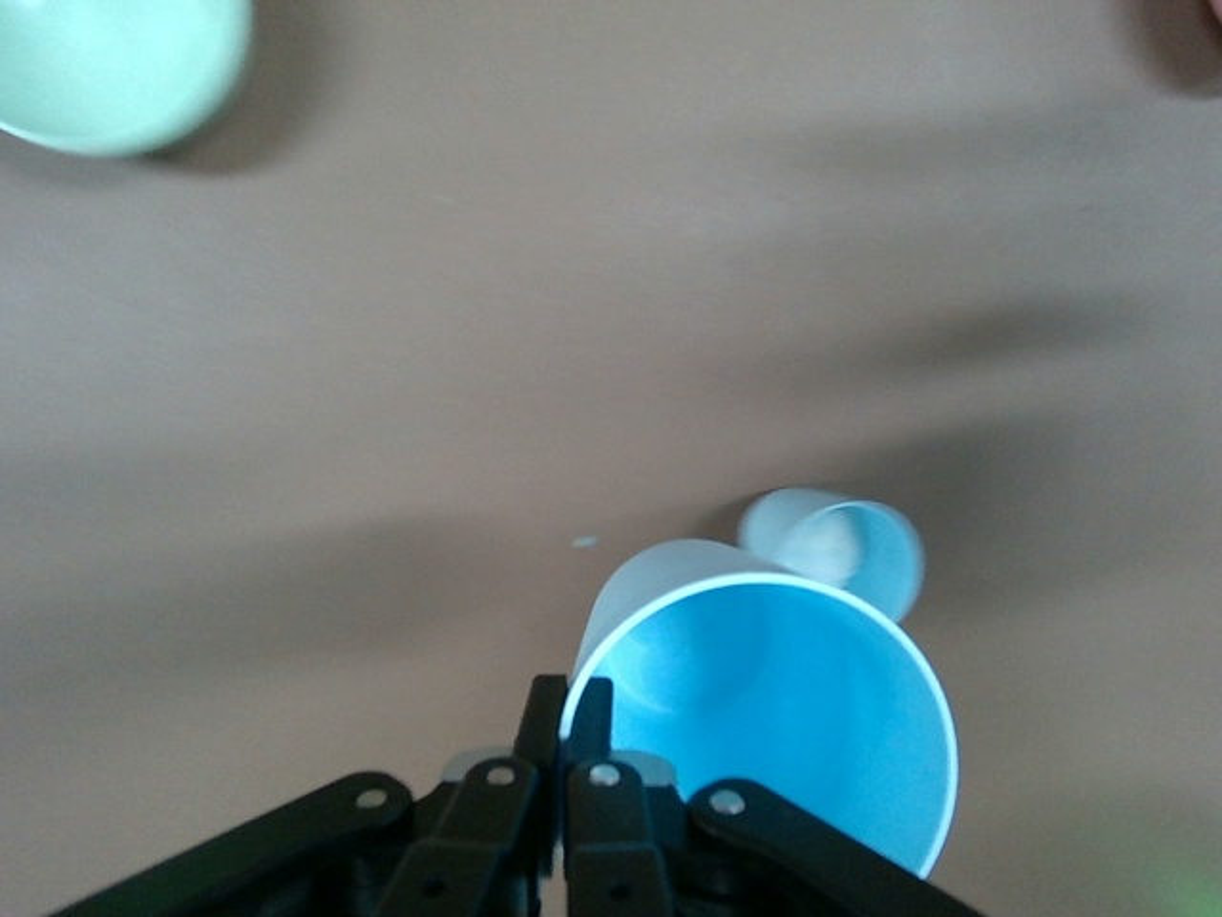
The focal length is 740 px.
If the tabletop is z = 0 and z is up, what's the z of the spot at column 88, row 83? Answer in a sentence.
It's 1.6 cm up.
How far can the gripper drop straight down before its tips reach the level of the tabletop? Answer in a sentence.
The drop is 26.2 cm.
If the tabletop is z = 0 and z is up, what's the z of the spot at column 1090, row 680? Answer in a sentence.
Its height is 0.0 cm.
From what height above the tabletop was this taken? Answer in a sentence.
It's 41.1 cm up.
